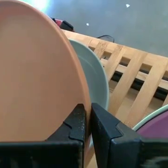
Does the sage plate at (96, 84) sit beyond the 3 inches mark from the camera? Yes.
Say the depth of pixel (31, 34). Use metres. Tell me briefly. The z-distance from the camera to pixel (31, 34) is 0.128 metres.
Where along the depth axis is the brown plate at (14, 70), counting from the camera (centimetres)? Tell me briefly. From the lens, the brown plate at (14, 70) is about 14.9 centimetres away.
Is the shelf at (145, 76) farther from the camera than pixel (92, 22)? No.
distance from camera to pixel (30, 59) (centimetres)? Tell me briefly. The estimated depth of pixel (30, 59) from the camera is 13.6 centimetres.
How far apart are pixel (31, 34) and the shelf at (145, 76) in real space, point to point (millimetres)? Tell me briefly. The shelf at (145, 76) lies at a distance from pixel (31, 34) of about 137 millimetres.
